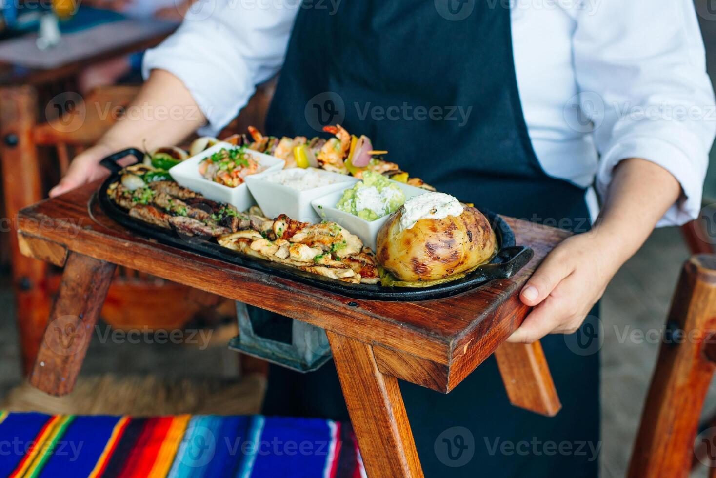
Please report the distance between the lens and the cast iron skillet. 85.3 centimetres.
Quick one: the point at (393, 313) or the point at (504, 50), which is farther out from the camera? The point at (504, 50).
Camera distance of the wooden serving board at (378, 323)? 82.9 centimetres.
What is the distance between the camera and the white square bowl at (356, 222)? 92.0 centimetres.
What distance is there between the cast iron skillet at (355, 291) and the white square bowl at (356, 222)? 9.1 centimetres.
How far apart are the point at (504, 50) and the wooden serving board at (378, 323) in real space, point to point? 42.3 centimetres.
